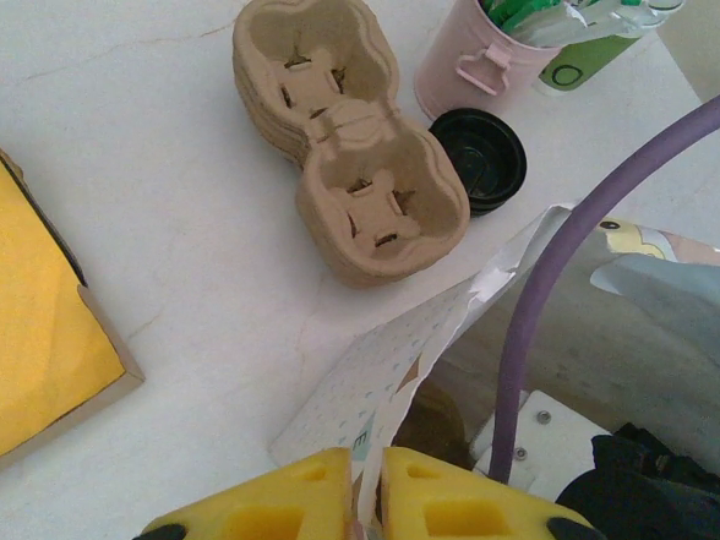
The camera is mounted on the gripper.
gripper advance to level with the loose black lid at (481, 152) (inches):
14.3
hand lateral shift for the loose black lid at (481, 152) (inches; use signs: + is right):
+4.1
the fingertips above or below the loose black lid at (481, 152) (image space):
below
